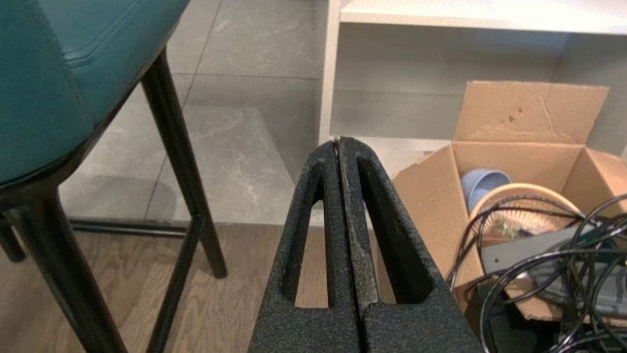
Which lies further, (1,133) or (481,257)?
(481,257)

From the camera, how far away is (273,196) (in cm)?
111.5

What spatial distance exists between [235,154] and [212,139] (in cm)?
8.7

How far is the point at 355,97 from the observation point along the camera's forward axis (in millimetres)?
1237

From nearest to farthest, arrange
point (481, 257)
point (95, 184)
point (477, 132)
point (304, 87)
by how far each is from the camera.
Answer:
1. point (481, 257)
2. point (477, 132)
3. point (95, 184)
4. point (304, 87)

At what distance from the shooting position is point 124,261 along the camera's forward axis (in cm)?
96.2

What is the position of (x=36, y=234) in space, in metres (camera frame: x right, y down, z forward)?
(-0.229, 0.048, 0.403)

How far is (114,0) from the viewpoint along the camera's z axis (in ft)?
1.379

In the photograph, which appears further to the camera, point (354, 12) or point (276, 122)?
point (276, 122)

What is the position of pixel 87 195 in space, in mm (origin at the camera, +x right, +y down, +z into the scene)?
(-503, 42, 1090)

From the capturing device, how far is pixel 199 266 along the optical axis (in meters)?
0.961

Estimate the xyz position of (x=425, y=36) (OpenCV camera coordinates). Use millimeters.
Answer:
(262, -330, 1180)

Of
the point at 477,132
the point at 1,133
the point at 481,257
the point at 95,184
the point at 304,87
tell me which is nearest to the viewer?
the point at 1,133

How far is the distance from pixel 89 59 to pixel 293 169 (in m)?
0.833

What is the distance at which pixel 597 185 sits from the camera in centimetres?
87.3

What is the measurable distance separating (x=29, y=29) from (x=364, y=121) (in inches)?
36.59

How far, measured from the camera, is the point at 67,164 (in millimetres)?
362

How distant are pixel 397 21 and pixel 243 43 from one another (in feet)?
3.219

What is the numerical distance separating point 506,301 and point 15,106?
0.532 metres

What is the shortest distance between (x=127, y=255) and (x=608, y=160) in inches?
36.40

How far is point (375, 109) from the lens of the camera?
47.32 inches

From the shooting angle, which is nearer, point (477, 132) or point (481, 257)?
point (481, 257)

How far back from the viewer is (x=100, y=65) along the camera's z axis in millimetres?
371
